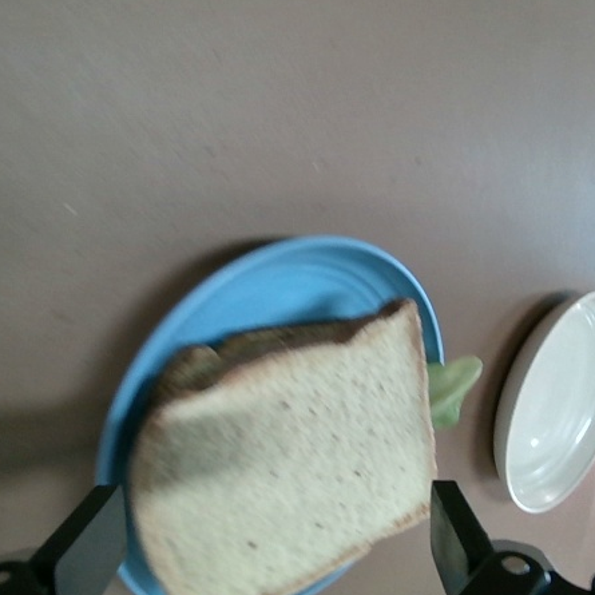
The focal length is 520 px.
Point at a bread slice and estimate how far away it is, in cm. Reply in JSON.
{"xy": [284, 459], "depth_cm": 22.9}
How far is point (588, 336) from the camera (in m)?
0.473
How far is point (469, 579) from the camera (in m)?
0.108
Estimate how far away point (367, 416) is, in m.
0.249
